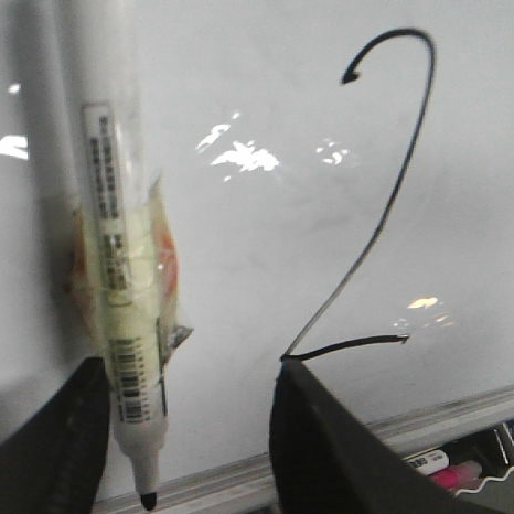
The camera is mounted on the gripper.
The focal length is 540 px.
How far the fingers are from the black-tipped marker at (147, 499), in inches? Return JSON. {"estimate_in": 2.6}
